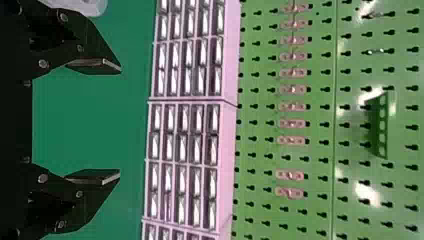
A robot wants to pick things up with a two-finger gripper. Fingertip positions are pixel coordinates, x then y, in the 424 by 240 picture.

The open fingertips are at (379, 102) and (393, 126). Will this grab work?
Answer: No

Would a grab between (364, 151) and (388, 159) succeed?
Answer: No

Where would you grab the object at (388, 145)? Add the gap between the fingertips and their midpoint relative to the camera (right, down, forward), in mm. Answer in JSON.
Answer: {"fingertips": [[371, 128], [401, 127]], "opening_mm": 62, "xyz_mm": [419, 15, 516]}

